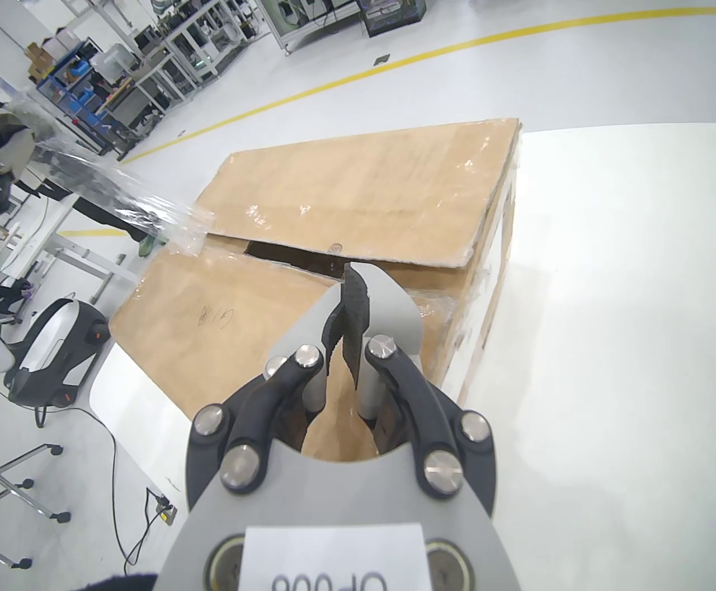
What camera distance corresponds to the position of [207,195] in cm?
30.0

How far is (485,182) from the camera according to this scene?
0.15 meters

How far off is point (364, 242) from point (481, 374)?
180 mm

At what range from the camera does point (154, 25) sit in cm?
380.2

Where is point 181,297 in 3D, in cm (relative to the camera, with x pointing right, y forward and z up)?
(-14.7, 23.7, -1.0)

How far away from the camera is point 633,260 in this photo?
0.23 meters

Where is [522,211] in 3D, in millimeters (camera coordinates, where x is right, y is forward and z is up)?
(204, 299, 85)

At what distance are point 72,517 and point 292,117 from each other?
2858 millimetres

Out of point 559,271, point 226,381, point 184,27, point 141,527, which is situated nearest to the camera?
point 226,381

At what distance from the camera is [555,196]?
290 mm

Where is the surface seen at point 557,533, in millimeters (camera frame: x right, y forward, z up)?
(157, 175, -183)

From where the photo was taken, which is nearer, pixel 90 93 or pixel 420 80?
pixel 420 80

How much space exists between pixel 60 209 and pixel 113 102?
12.825 ft

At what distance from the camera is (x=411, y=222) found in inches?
6.13

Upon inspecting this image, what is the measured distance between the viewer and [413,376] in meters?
0.08

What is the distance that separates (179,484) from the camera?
0.34m

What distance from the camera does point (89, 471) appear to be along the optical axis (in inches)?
50.16

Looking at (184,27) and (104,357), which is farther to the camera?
(184,27)

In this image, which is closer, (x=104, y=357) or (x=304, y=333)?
(x=304, y=333)

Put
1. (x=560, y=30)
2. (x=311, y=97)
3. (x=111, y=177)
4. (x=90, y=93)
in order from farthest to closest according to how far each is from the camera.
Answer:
1. (x=90, y=93)
2. (x=311, y=97)
3. (x=560, y=30)
4. (x=111, y=177)

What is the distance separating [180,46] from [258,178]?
5.45m

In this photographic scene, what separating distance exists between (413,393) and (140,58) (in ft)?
20.26

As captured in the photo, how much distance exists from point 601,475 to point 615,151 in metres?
0.34
